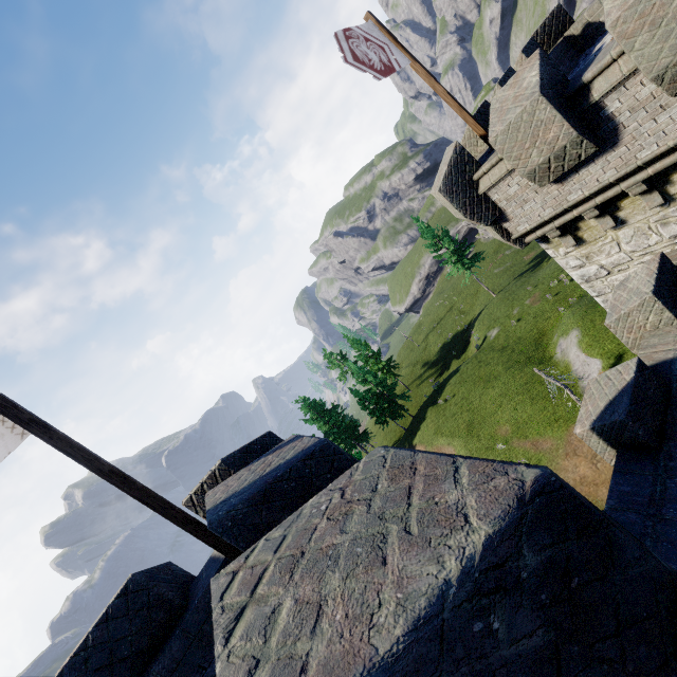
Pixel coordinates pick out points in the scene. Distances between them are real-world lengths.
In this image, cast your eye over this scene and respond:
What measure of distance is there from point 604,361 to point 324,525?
1001 inches

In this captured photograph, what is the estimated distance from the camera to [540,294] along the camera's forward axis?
116ft

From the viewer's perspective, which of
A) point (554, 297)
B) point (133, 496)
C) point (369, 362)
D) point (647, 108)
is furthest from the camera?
point (369, 362)

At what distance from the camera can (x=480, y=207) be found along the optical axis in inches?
379

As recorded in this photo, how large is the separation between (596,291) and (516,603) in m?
12.2

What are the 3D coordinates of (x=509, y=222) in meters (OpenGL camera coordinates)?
(4.93, 3.34, -9.77)

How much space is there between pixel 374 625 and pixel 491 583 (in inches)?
15.1

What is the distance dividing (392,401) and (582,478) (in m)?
23.0

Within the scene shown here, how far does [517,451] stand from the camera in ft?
80.9

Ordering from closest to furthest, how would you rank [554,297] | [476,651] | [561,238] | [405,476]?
[476,651], [405,476], [561,238], [554,297]

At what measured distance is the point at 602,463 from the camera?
18.9m

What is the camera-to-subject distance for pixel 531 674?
40.8 inches

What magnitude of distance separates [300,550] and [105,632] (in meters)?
5.31

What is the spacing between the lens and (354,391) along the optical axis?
39.5 metres

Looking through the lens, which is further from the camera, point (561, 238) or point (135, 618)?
point (561, 238)

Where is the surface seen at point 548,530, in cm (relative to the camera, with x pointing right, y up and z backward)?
(74, -67, -119)

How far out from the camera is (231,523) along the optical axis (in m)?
3.02

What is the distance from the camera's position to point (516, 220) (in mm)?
9602

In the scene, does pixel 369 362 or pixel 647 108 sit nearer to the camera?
pixel 647 108

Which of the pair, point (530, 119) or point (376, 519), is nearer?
point (376, 519)

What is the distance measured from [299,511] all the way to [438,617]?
4.20 ft

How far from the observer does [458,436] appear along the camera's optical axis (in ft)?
102

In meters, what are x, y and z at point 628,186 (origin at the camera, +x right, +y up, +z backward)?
(6.56, 3.43, -7.65)
